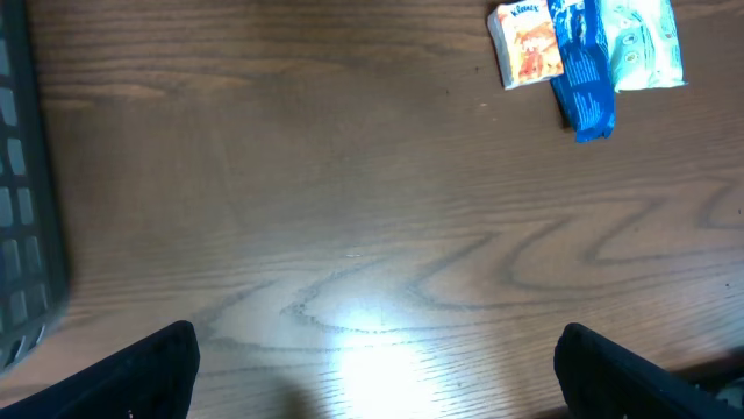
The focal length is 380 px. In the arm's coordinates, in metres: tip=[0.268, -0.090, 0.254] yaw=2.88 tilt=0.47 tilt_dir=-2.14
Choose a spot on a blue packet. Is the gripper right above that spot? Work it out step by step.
Blue packet: at (582, 87)
Going straight down, the gripper lands at: (330, 242)
Offset right in the picture ≈ 0.241 m
Offset up in the picture ≈ 0.151 m
Picture right, in the arm's axes = (cos(yaw), sin(yaw)) = (cos(2.88), sin(2.88)) = (-0.966, 0.259)
Picture up, in the arm's axes = (-sin(yaw), cos(yaw)) = (-0.259, -0.966)
Move = offset right * picture right + offset up * picture up = 0.241 * (-0.966, 0.259) + 0.151 * (-0.259, -0.966) = (-0.272, -0.083) m
New position = tip + move = (0.268, -0.090) + (-0.272, -0.083) = (-0.004, -0.173) m
Length of the move = sqrt((-0.272)^2 + (-0.083)^2) = 0.284 m
Lined up (within 0.02 m)? 0.284 >= 0.02, so no
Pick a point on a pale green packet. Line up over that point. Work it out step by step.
Pale green packet: at (644, 51)
Going straight down, the gripper lands at: (330, 242)
Offset right in the picture ≈ 0.309 m
Offset up in the picture ≈ 0.191 m
Picture right, in the arm's axes = (cos(yaw), sin(yaw)) = (cos(2.88), sin(2.88)) = (-0.966, 0.259)
Picture up, in the arm's axes = (-sin(yaw), cos(yaw)) = (-0.259, -0.966)
Move = offset right * picture right + offset up * picture up = 0.309 * (-0.966, 0.259) + 0.191 * (-0.259, -0.966) = (-0.348, -0.104) m
New position = tip + move = (0.268, -0.090) + (-0.348, -0.104) = (-0.080, -0.194) m
Length of the move = sqrt((-0.348)^2 + (-0.104)^2) = 0.363 m
Lined up already (within 0.02 m)? 0.363 >= 0.02, so no
